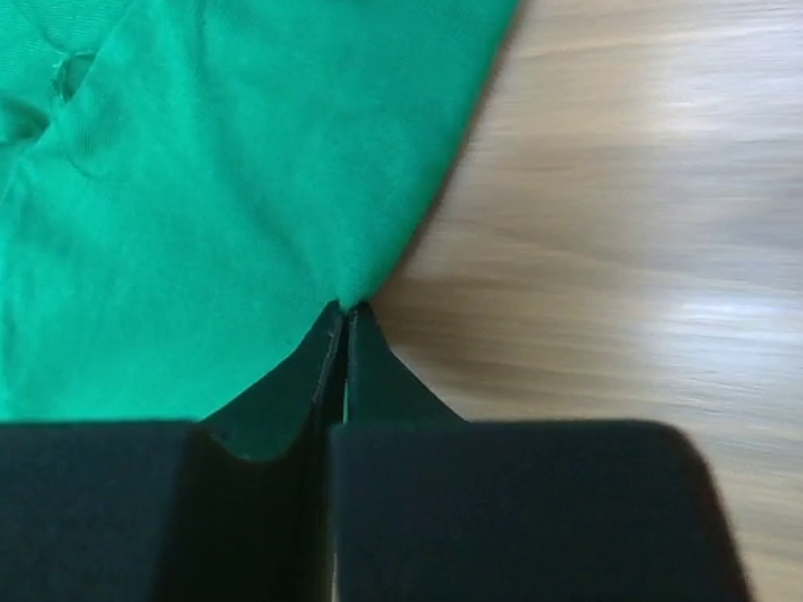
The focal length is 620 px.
remaining TCP advance to the green cloth @ (173, 82)? I need it in centimeters. Reply in plain English. 4.4 cm more.
Looking at the gripper, is the green cloth @ (173, 82) off to its left or its right? Reply in plain English. Going by the photo, left.
